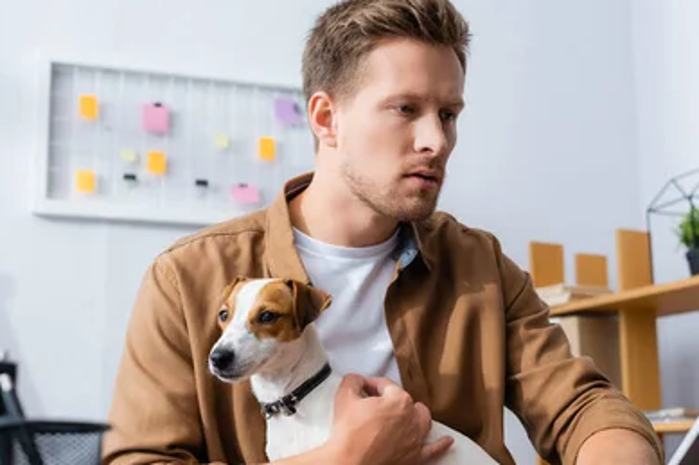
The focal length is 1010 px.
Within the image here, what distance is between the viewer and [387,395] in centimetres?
115

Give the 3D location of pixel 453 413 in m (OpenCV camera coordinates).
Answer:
(0.14, 0.25, 1.39)

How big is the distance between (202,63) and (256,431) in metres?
1.61

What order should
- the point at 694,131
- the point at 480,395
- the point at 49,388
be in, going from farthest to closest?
the point at 694,131 → the point at 49,388 → the point at 480,395

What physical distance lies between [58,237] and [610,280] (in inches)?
63.5

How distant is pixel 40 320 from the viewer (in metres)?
2.46

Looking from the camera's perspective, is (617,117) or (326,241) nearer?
(326,241)

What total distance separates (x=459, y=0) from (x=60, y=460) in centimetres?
275

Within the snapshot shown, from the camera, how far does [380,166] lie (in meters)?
1.43

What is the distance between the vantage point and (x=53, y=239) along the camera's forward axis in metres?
2.51

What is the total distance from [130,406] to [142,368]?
0.20ft

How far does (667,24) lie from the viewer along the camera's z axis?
311 cm

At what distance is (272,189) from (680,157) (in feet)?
3.99

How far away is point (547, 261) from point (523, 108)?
54 cm

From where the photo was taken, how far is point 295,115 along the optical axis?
2820 millimetres

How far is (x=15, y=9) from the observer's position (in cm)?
258

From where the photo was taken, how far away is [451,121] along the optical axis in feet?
4.86

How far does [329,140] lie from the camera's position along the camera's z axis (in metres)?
1.54

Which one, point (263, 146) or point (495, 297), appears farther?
point (263, 146)

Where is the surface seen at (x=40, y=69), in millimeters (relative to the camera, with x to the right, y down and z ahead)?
(-781, -413, 2556)

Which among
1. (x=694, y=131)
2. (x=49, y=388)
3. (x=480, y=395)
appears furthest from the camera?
(x=694, y=131)

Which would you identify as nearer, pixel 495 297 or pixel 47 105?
pixel 495 297

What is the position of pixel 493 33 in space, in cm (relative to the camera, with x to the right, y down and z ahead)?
(44, -61, 313)
